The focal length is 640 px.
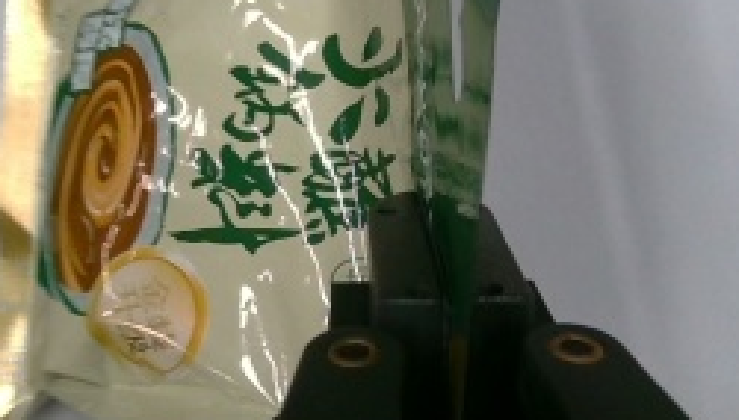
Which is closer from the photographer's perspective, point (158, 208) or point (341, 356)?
point (341, 356)

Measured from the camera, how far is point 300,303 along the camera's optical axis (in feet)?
0.475

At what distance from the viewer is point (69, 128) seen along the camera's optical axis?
6.24 inches

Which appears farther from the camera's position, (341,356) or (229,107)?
(229,107)

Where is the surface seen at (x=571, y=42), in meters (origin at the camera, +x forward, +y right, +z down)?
(0.151, 0.048, -0.040)

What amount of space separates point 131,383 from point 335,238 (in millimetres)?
62

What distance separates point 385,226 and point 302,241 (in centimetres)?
5.4

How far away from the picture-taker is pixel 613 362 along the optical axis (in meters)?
0.070

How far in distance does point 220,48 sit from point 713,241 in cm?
12.3

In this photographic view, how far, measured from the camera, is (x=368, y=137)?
5.59 inches

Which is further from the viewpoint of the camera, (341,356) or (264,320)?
(264,320)

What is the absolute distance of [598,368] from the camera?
0.069 m

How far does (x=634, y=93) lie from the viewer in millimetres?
147

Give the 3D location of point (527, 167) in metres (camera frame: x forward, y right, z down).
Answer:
(0.149, 0.037, -0.010)

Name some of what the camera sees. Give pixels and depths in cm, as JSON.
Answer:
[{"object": "cream packet", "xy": [232, 140], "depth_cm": 15.5}]

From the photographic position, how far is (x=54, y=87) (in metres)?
0.162

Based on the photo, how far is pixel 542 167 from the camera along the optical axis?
0.148m

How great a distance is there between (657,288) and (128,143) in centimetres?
12.7
